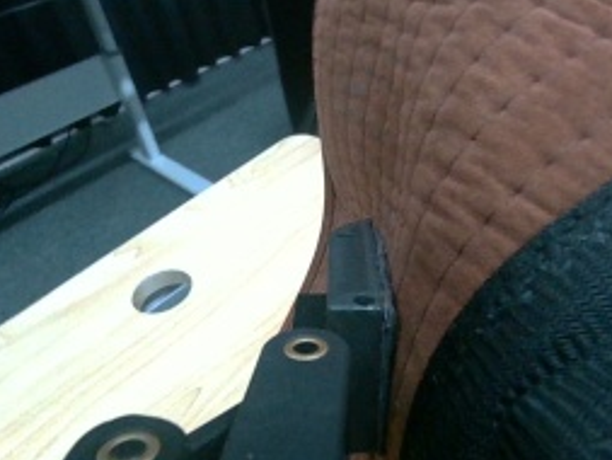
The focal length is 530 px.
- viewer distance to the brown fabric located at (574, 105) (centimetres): 7.3
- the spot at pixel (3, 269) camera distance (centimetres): 155.2
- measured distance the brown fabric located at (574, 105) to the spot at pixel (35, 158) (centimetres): 228.7
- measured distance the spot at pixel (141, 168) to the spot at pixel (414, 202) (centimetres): 189.6
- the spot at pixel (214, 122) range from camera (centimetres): 207.0
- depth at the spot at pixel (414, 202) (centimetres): 8.9
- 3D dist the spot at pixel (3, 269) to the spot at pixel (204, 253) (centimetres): 134.3
